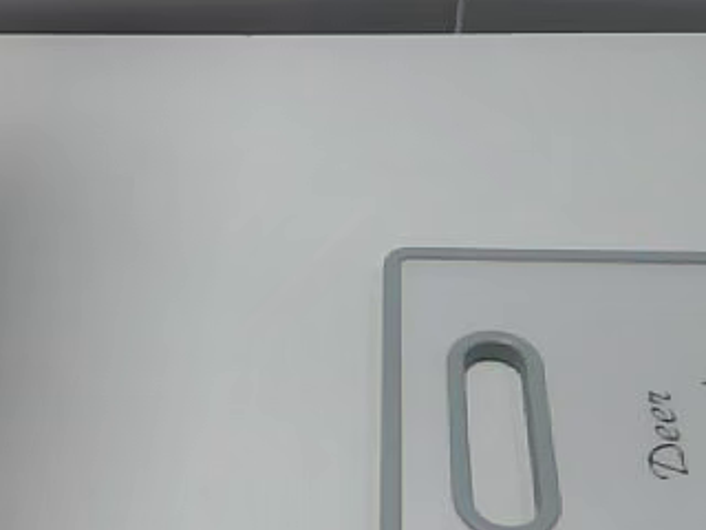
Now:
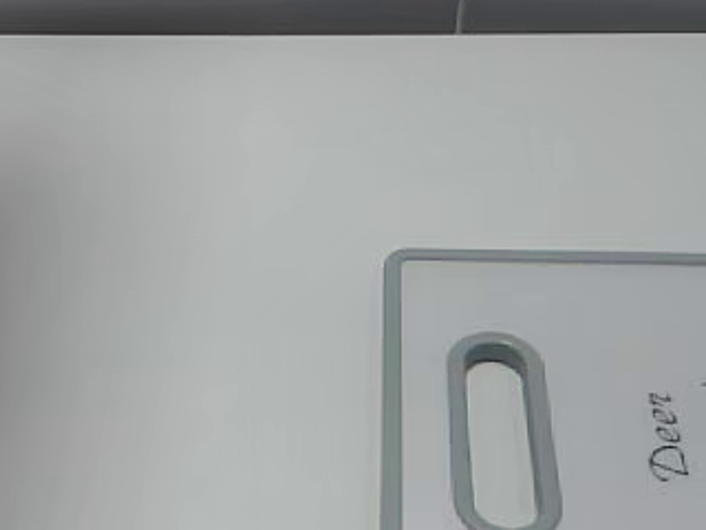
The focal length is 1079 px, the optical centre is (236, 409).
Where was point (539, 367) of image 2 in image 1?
[538, 366]
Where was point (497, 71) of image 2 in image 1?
[497, 71]
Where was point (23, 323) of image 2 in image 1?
[22, 322]
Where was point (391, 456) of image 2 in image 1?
[390, 454]
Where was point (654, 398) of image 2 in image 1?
[653, 397]
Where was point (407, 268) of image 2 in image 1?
[406, 267]
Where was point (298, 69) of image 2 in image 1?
[298, 69]
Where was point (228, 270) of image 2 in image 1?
[227, 269]
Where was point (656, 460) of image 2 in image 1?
[655, 458]
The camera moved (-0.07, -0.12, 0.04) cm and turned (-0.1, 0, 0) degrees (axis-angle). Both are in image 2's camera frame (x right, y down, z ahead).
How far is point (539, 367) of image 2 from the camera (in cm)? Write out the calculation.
In image 1: (538, 366)
Lens distortion: small
Without the rotation = (538, 366) rotated by (0.1, 0, 0) degrees = (538, 364)
Parallax in y = 364 − 367 = -3 px, too small to triangulate
Depth ≈ 46.9 cm
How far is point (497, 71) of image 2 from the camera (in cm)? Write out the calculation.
In image 1: (497, 71)
Lens distortion: small
Without the rotation = (497, 71) rotated by (0.1, 0, 0) degrees = (497, 69)
Parallax in y = 69 − 71 = -2 px, too small to triangulate
Depth ≈ 63.3 cm
